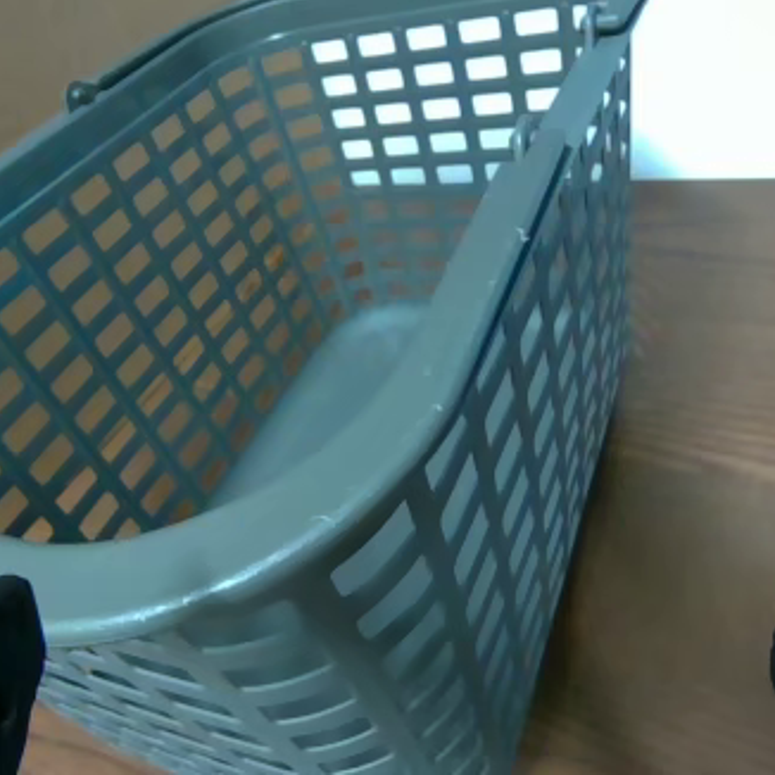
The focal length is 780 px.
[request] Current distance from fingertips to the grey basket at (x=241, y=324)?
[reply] The fingertips are 42.6cm from the grey basket at (x=241, y=324).
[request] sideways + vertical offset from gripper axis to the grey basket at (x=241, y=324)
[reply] Aligning the claw with the grey basket at (x=241, y=324) in the tool frame takes 10.5cm left and 13.7cm down.
